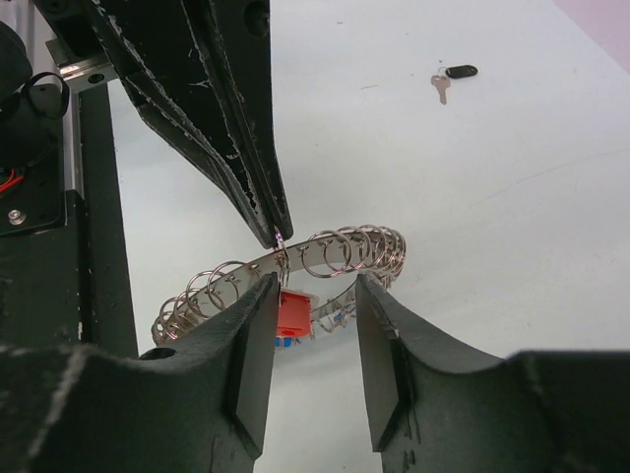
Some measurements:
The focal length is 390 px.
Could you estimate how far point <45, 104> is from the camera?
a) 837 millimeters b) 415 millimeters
b
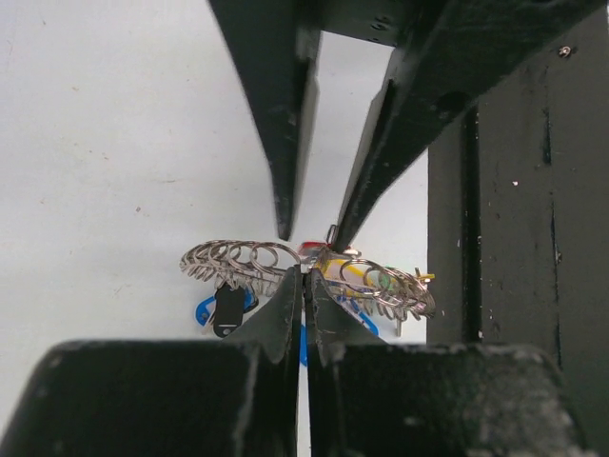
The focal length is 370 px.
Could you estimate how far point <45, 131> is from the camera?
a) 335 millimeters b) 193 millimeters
a
